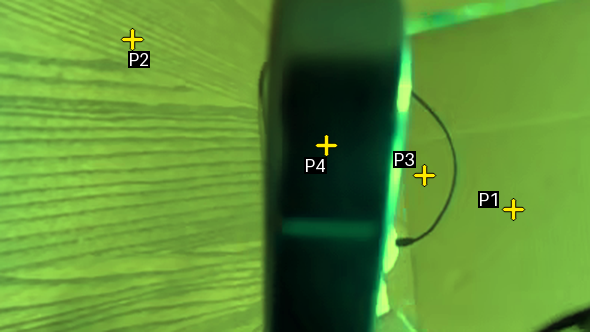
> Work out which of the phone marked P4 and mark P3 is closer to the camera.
the phone marked P4
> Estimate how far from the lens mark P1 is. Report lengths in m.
0.911 m
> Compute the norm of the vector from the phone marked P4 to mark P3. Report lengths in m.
0.980 m
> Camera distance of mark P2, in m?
0.318 m
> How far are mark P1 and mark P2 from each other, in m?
0.798 m
